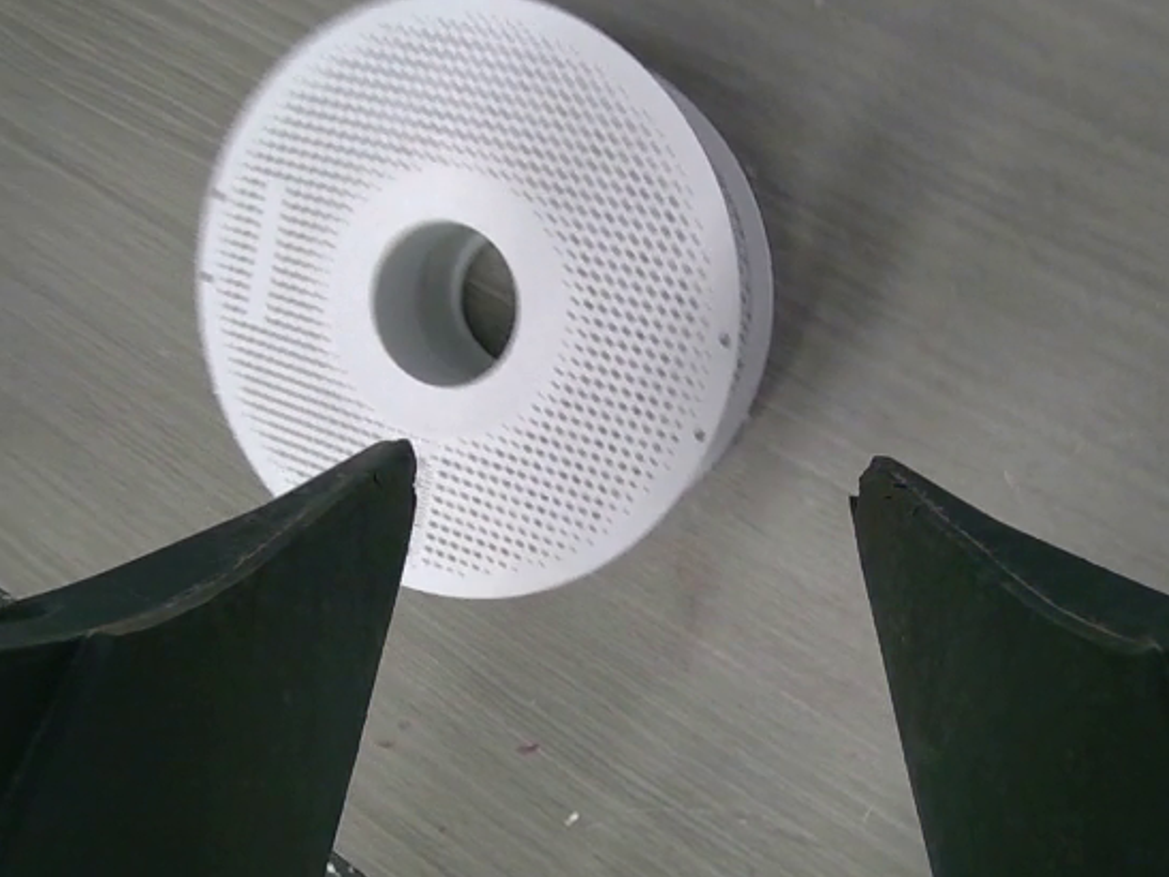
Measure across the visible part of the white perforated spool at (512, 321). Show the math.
Actual size ≈ 19.9 cm
Edges: (244, 111), (704, 471)
Size in the image = √((704 − 244)² + (471 − 111)²) = 584 px
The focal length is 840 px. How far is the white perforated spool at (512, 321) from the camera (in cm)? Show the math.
Distance = focal length × actual size / size in the image = 840 × 19.9 / 584 = 28.6 cm
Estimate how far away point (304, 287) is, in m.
0.29
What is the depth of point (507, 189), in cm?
26.3
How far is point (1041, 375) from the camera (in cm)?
28.5
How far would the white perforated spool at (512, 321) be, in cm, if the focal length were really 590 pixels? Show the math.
Distance = focal length × actual size / size in the image = 590 × 19.9 / 584 = 20.1 cm
